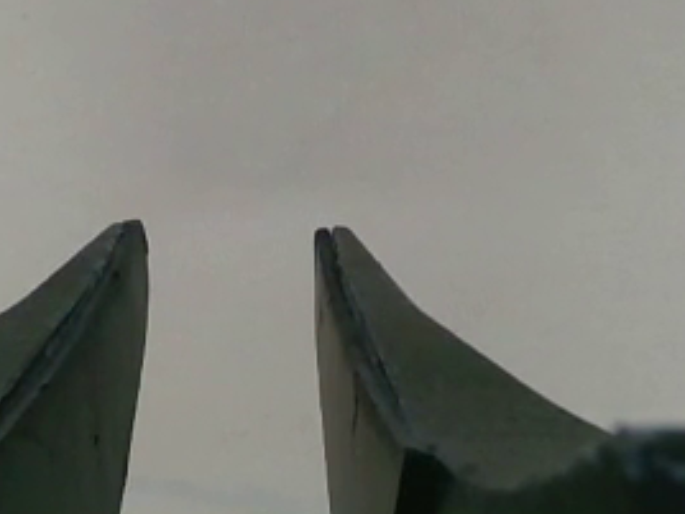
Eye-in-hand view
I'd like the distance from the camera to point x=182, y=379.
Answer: 339 mm.
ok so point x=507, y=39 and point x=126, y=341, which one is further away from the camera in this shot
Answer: Point x=507, y=39.
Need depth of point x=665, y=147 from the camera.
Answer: 321 mm.
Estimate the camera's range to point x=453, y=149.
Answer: 310 mm.
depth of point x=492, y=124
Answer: 308 mm.
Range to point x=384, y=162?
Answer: 309 mm.
